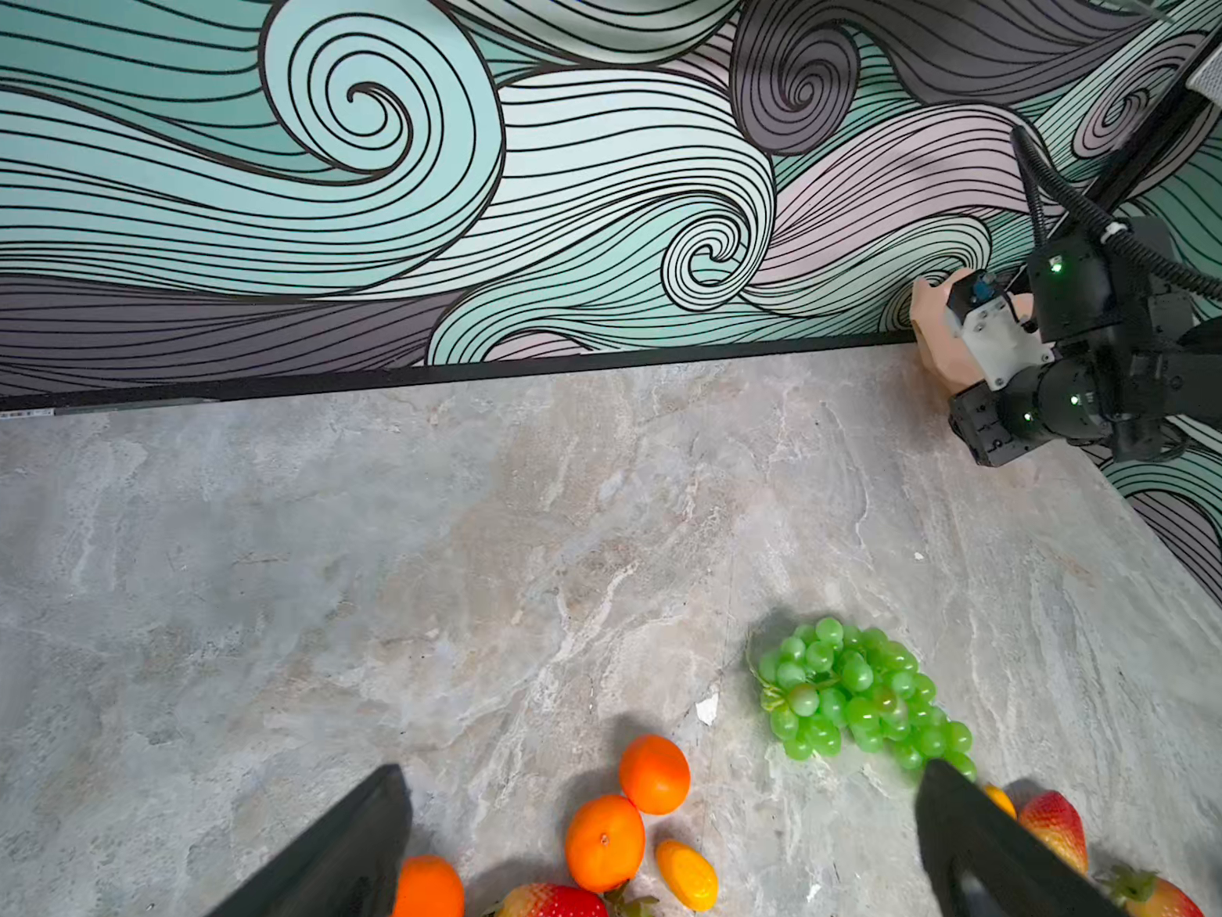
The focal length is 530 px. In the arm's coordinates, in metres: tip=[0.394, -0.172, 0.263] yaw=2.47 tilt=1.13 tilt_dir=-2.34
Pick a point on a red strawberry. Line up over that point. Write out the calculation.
Red strawberry: pixel (1047, 816)
Going straight down, the gripper lands at: (570, 876)
Offset right in the picture ≈ 0.309 m
Offset up in the picture ≈ 0.028 m
Picture right, in the arm's axes = (cos(yaw), sin(yaw)) = (cos(2.47), sin(2.47)) = (-0.783, 0.622)
Picture up, in the arm's axes = (-sin(yaw), cos(yaw)) = (-0.622, -0.783)
Move = offset right * picture right + offset up * picture up = 0.309 * (-0.783, 0.622) + 0.028 * (-0.622, -0.783) = (-0.259, 0.170) m
Target = tip + move = (0.394, -0.172) + (-0.259, 0.170) = (0.135, -0.002) m
Length of the move = sqrt((-0.259)^2 + 0.170^2) = 0.310 m
Lined up already (within 0.02 m)? 0.310 >= 0.02, so no
